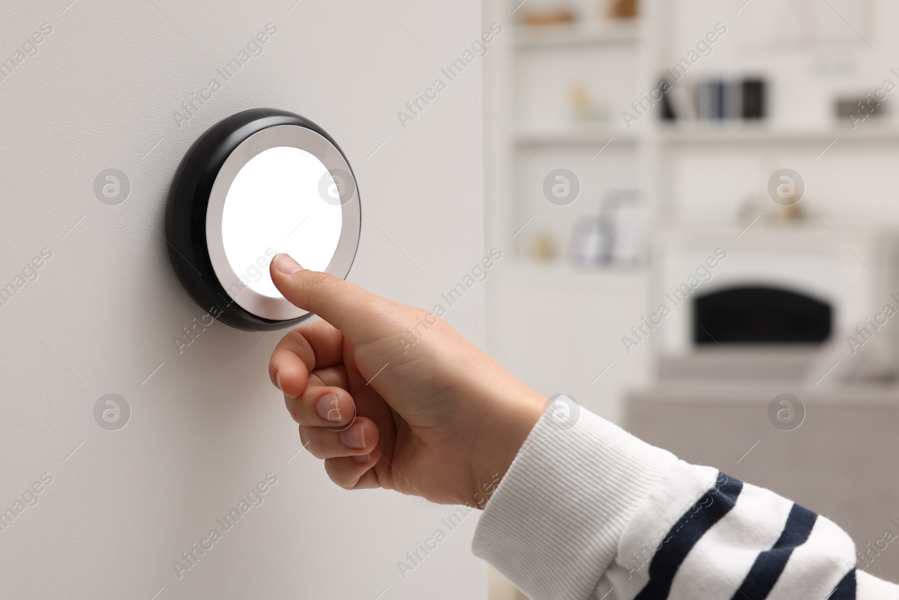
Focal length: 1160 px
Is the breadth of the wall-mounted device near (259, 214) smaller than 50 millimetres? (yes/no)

no

